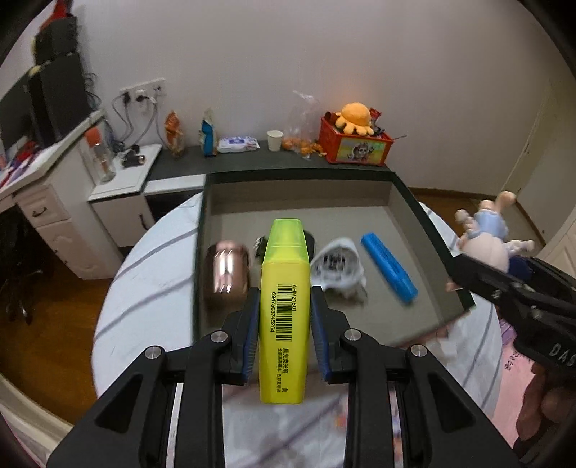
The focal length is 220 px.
Between the paper cup near [275, 139] and the copper-coloured cylinder near [227, 275], what's closest to the camera? the copper-coloured cylinder
am i right that the white striped cloth near [144, 288] is further from camera than the shallow dark-rimmed tray near [425, 216] no
Would the blue ribbed bar near [389, 266] be more than 20 cm from the camera in this shot? yes
Distance, the paper cup near [275, 139] to the yellow highlighter near [284, 299]? I need it in cm. 99.7 cm
Estimate how far from the lens the yellow highlighter near [284, 299] is. I need it in cm. 10.4 cm
